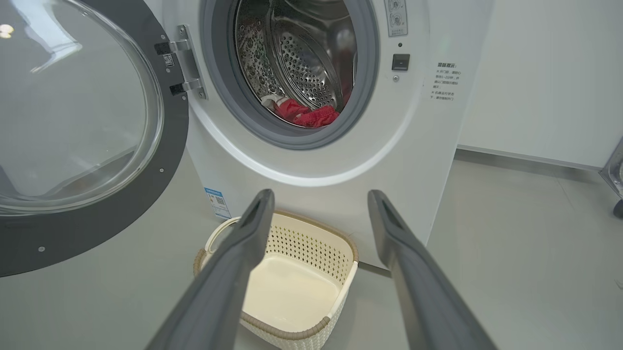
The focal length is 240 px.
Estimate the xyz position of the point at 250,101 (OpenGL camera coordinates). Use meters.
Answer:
(-0.126, 0.151, -0.505)

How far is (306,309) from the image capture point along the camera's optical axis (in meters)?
0.482

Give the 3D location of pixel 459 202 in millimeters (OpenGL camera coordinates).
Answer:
(460, -91, -730)

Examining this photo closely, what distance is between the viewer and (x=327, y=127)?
407 mm

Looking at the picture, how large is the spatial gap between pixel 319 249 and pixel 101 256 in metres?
0.603

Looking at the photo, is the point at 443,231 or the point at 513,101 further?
the point at 513,101

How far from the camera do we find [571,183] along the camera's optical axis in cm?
76.3

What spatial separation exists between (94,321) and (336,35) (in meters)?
0.878

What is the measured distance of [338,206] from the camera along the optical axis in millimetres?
473

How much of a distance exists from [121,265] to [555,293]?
101.9cm

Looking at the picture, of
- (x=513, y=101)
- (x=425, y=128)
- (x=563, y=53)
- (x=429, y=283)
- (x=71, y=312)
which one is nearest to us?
(x=429, y=283)

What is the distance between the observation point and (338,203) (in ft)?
1.546

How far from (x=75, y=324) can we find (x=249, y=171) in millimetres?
493

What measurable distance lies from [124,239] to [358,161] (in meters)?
0.709

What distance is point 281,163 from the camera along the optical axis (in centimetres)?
49.9

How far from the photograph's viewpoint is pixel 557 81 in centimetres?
66.0

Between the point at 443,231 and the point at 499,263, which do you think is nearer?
the point at 499,263

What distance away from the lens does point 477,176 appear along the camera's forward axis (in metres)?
0.830

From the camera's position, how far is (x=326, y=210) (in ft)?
1.618

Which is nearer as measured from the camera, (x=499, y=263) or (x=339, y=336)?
(x=339, y=336)

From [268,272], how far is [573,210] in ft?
2.920

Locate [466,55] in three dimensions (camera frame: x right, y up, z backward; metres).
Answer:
(0.178, 0.135, -0.267)

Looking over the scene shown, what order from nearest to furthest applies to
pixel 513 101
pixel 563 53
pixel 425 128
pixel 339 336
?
pixel 425 128 < pixel 339 336 < pixel 563 53 < pixel 513 101
